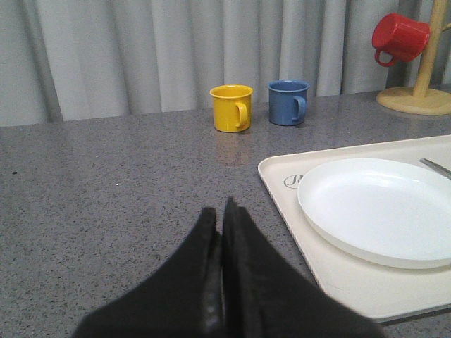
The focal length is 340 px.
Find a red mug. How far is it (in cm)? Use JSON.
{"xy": [399, 36], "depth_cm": 61.7}
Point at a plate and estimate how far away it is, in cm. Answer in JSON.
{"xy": [382, 210], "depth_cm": 38.5}
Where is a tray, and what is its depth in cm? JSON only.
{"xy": [384, 293], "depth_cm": 28.8}
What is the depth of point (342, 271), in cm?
31.2
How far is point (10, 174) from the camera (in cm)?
50.6
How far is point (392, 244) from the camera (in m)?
0.337
